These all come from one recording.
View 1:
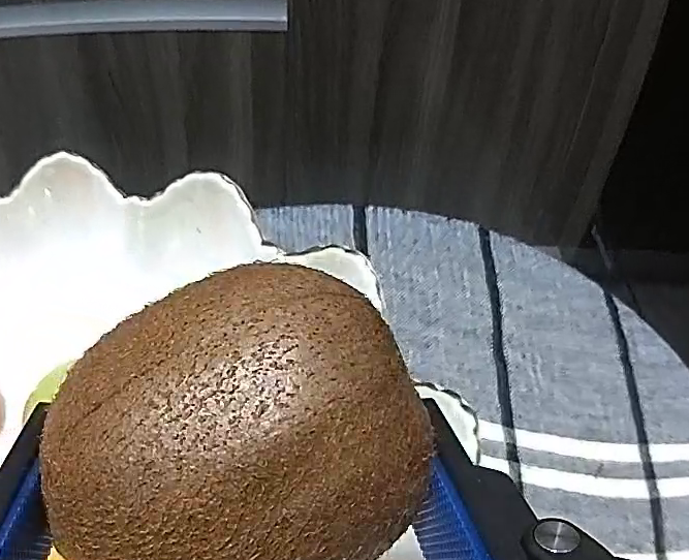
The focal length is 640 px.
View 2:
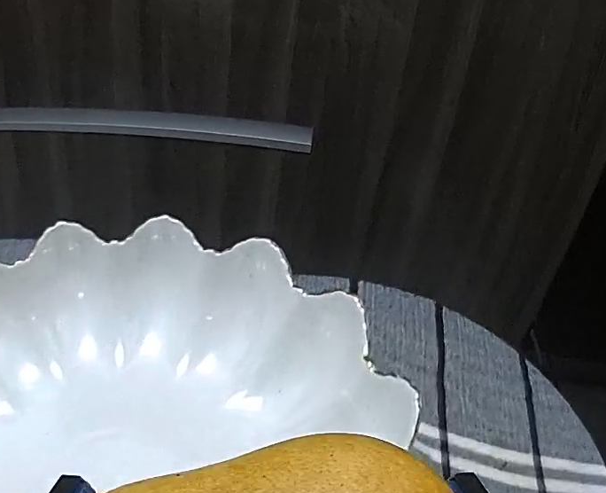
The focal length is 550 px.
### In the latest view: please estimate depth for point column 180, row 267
Approximately 31.6 centimeters

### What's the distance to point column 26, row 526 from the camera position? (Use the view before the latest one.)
Approximately 8.1 centimeters

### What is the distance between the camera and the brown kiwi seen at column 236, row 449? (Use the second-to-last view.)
Approximately 7.7 centimeters

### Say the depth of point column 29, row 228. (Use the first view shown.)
Approximately 22.9 centimeters

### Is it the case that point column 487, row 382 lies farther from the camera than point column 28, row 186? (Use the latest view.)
No

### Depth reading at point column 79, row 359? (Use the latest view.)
Approximately 29.8 centimeters

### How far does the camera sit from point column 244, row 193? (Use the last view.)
Approximately 79.2 centimeters

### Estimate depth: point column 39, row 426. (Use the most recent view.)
Approximately 26.6 centimeters

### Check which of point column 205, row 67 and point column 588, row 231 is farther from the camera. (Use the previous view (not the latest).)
Point column 588, row 231

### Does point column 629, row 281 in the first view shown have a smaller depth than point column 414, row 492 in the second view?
No

